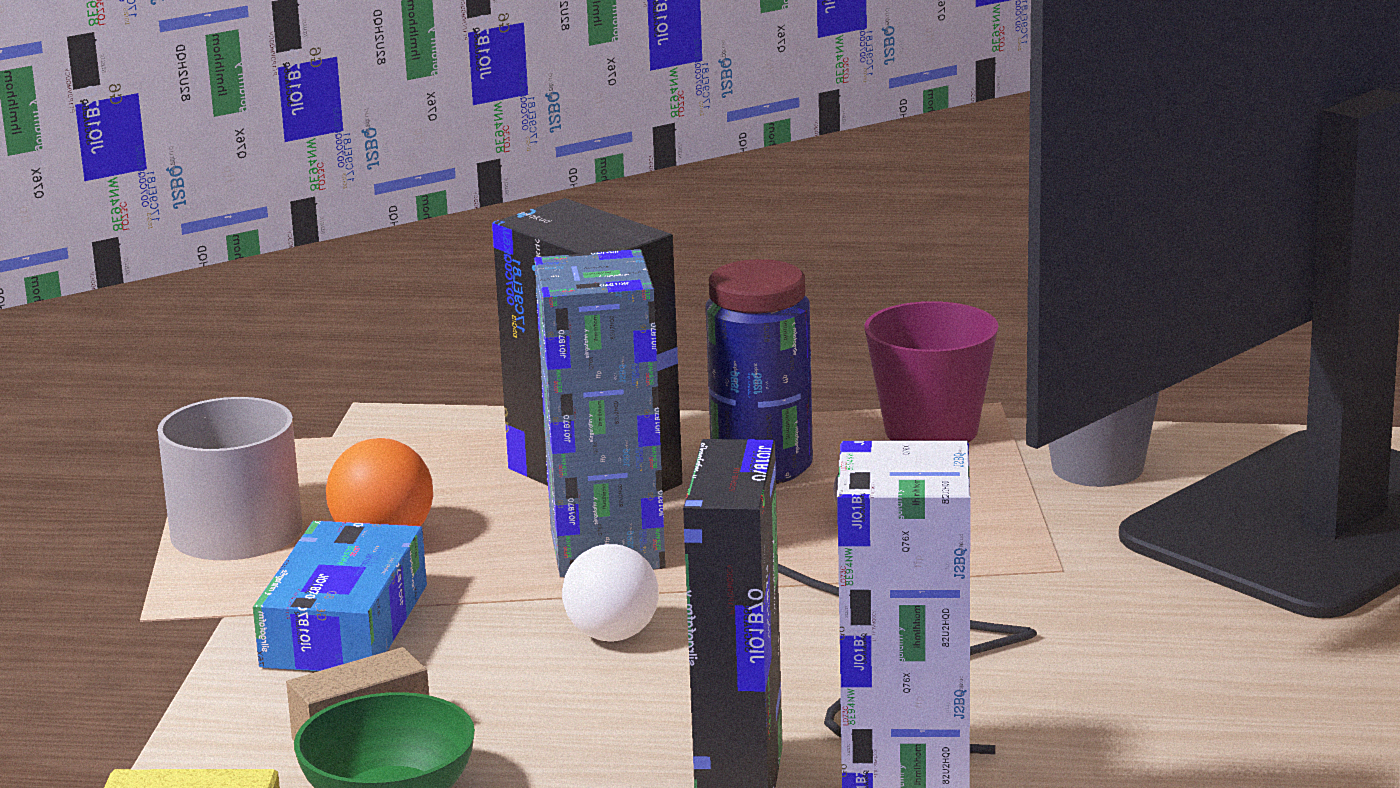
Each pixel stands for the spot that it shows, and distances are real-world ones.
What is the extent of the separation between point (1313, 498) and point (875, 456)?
44.2cm

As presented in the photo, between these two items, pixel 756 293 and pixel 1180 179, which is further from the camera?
pixel 756 293

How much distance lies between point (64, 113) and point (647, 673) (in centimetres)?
289.5

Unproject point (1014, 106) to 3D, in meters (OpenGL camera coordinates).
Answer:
(0.552, 0.504, -5.186)

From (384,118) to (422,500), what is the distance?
9.418ft

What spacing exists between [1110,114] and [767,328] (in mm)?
363

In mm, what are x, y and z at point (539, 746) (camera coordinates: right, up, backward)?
(-89, -195, -1633)

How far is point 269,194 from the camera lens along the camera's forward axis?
4.600 meters

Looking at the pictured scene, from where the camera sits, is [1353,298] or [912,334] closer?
[1353,298]

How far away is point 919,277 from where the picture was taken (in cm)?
443.8

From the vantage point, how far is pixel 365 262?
15.015ft

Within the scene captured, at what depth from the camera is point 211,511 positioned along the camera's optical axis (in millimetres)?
1844

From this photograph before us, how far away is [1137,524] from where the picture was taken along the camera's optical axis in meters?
1.841

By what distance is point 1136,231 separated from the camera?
163.0 cm

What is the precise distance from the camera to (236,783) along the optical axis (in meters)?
1.559

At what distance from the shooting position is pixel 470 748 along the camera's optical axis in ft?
5.138

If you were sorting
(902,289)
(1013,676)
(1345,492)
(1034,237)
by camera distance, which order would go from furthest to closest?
(902,289) > (1345,492) > (1013,676) > (1034,237)
